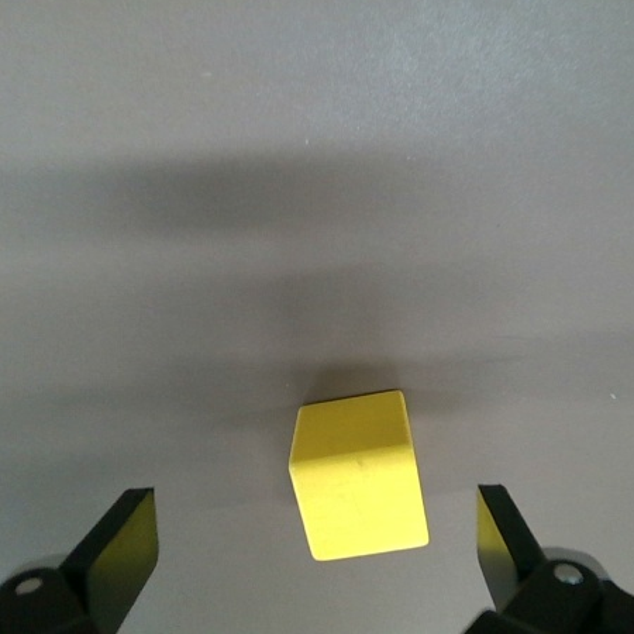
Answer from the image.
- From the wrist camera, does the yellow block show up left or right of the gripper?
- Right, no doubt.
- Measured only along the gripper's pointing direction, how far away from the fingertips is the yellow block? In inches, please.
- Around 1.8 in forward.
